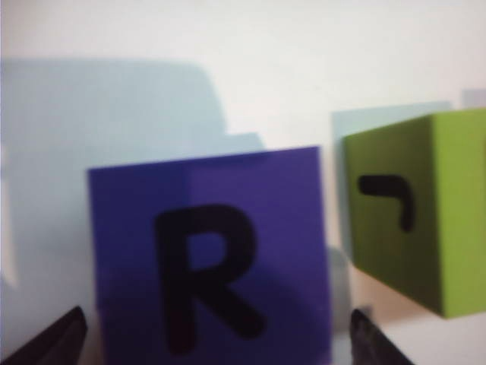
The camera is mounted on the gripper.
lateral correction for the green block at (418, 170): right
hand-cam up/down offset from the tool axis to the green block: 39 millimetres up
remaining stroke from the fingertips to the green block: 16 millimetres
